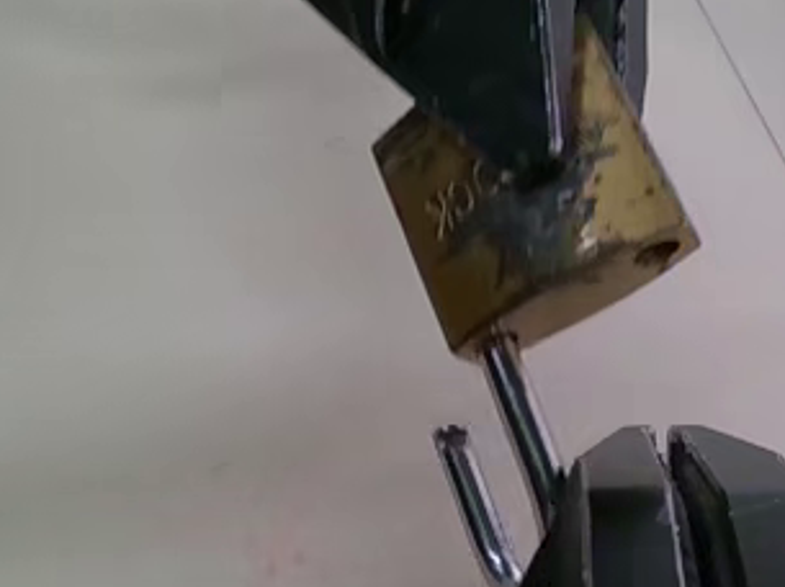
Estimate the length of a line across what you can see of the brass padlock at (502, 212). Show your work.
Physical span ≈ 2.6 cm
Opposite edges: (414, 257), (647, 141)
Span in pixels = √((647 − 414)² + (257 − 141)²) = 260 px
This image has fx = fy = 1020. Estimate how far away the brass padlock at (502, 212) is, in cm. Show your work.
Distance = focal length × physical span / span in pixels = 1020 × 2.6 / 260 = 10.2 cm
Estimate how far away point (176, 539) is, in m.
0.165
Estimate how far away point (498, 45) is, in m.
0.091
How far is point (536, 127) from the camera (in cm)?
9.2
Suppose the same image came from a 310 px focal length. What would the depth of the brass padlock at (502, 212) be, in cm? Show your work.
Distance = focal length × physical span / span in pixels = 310 × 2.6 / 260 = 3.1 cm
